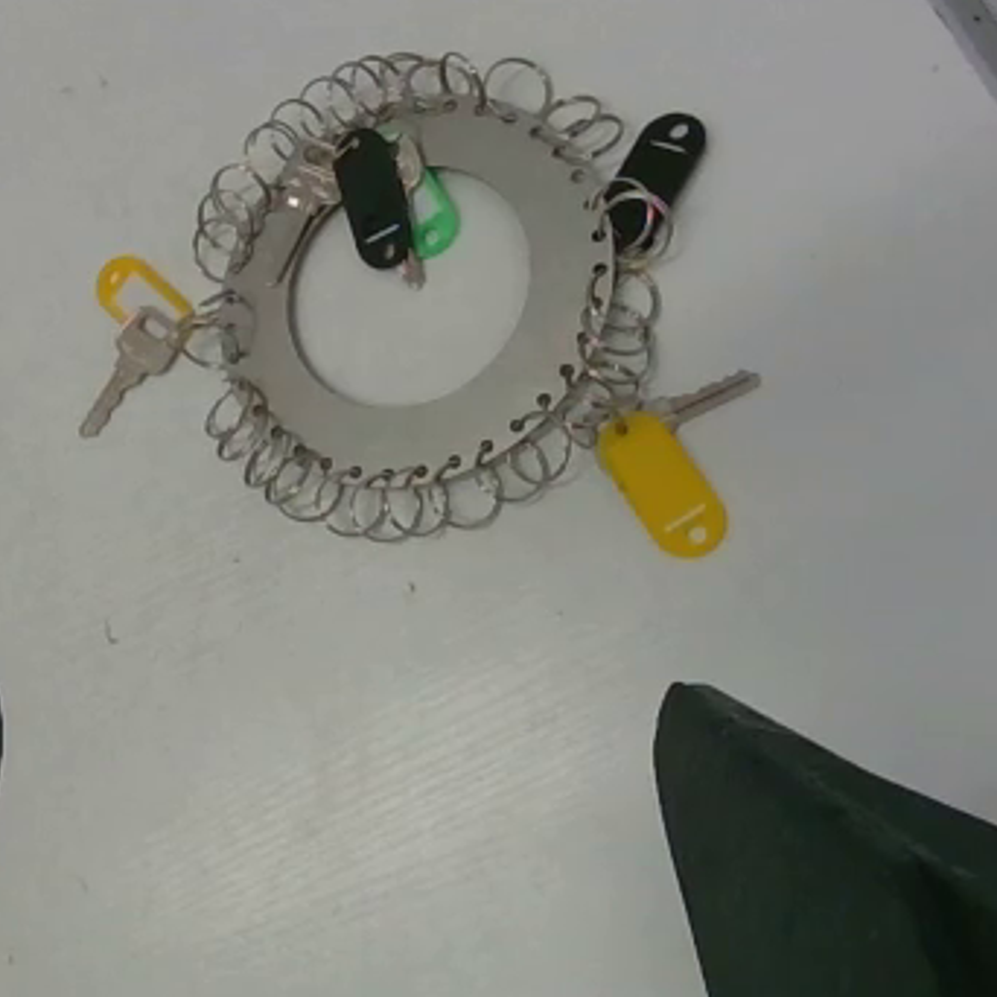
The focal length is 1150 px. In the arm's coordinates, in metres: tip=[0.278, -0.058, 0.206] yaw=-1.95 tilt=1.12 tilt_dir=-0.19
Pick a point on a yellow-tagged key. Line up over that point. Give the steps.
Yellow-tagged key: at (663, 488)
Where the gripper would land: (590, 765)
Error right in the image: about 0.026 m
Error up in the image: about 0.080 m
Image right, in the arm's axes = (cos(yaw), sin(yaw)) = (cos(-1.95), sin(-1.95)) = (-0.370, -0.929)
Image up, in the arm's axes = (-sin(yaw), cos(yaw)) = (0.929, -0.370)
Move = error right * image right + error up * image up = 0.026 * (-0.370, -0.929) + 0.080 * (0.929, -0.370) = (0.065, -0.054) m
Goal = tip + move = (0.278, -0.058) + (0.065, -0.054) = (0.343, -0.112) m
Length of the move = sqrt(0.065^2 + (-0.054)^2) = 0.085 m
Lined up before moving (within 0.02 m)? 0.085 >= 0.02, so no
